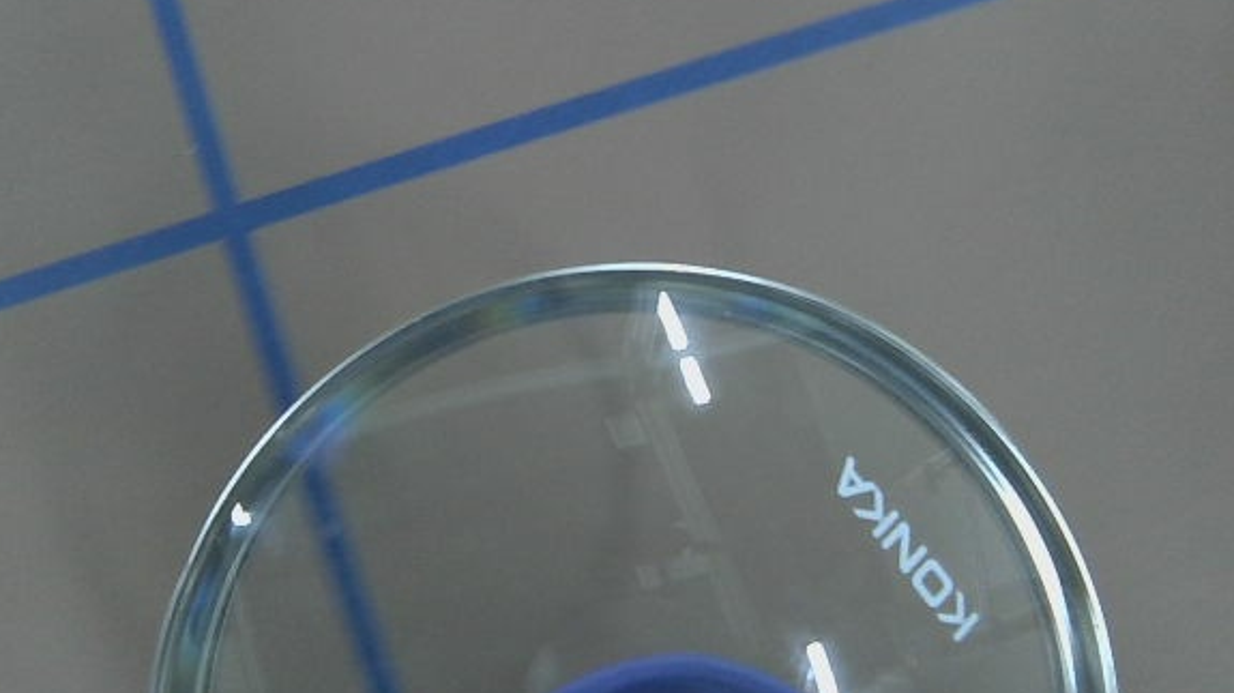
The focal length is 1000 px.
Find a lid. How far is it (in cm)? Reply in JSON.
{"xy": [586, 473], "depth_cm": 31.8}
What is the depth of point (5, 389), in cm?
34.1
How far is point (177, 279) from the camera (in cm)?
33.7
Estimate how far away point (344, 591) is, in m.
0.318
